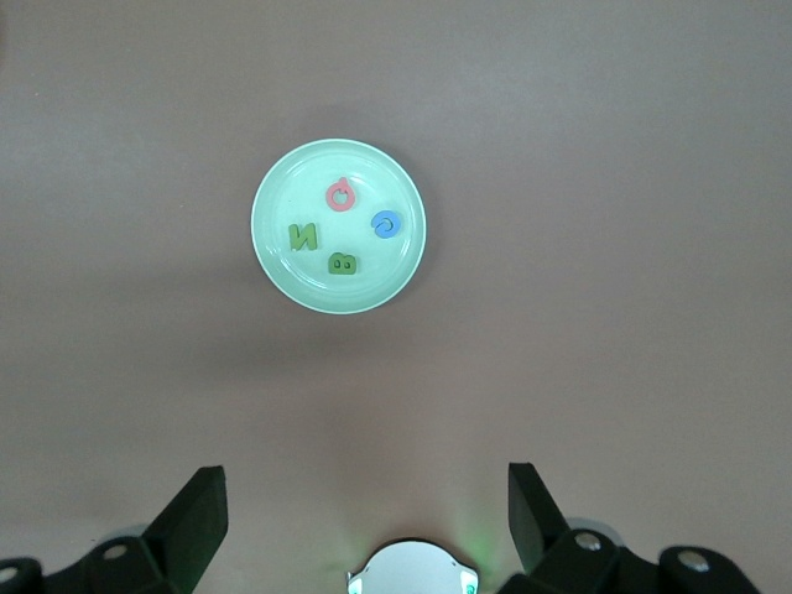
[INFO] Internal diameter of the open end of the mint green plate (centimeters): 18 cm
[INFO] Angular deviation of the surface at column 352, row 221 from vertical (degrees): 90 degrees
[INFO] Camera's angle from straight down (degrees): 15 degrees
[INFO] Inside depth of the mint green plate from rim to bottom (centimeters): 2 cm
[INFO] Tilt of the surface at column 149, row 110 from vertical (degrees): 90 degrees
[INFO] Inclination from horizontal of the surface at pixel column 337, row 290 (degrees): 21 degrees
